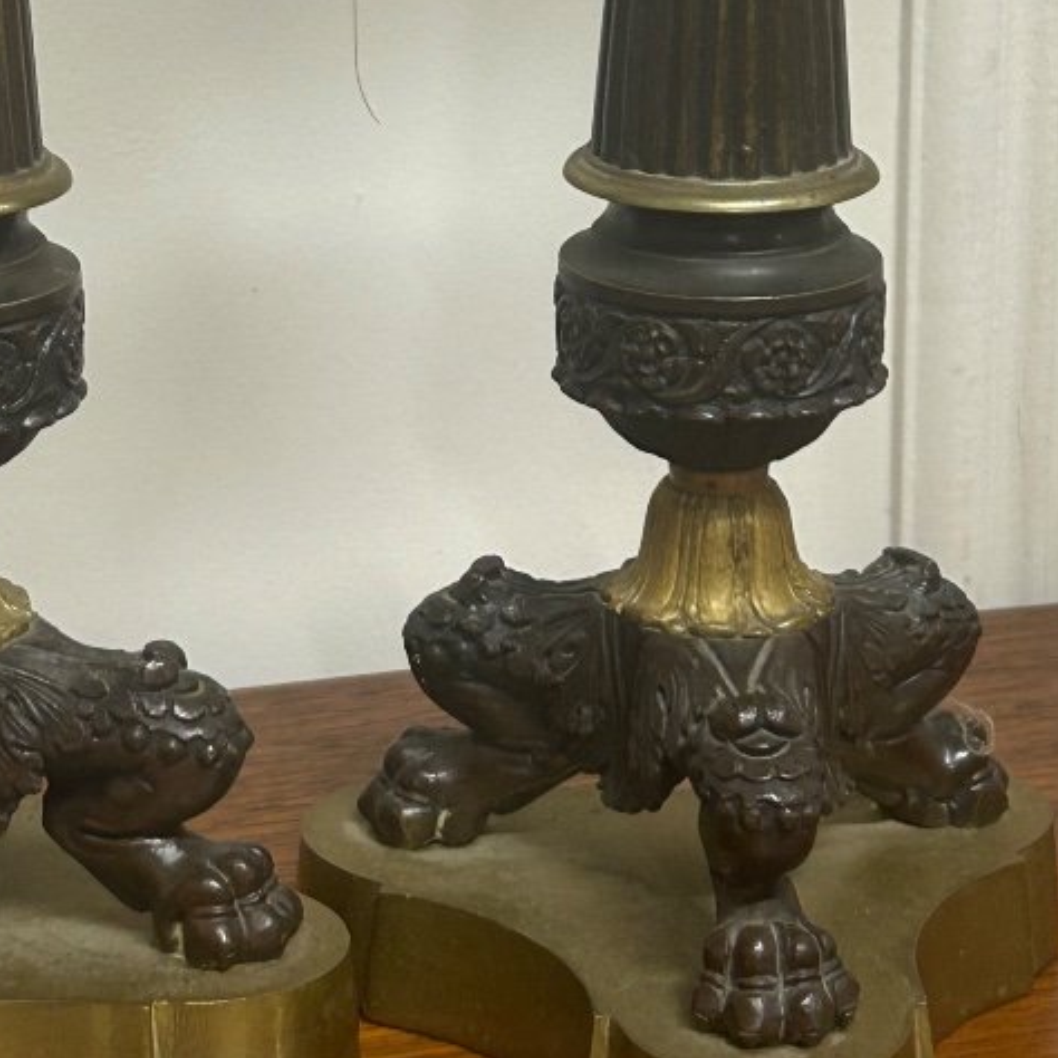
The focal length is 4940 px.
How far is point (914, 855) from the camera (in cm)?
67.8
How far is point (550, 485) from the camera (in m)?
0.805
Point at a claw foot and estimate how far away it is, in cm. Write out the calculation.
Pixel: (449, 786)
Opposite edges: (358, 806), (563, 764)
Apparent size = sqrt((563 - 358)^2 + (806 - 764)^2) = 209 px
Real size: about 2.9 cm
Depth = focal length * real size / apparent size = 4940 * 2.9 / 209 = 68.5 cm
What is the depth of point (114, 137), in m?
0.774
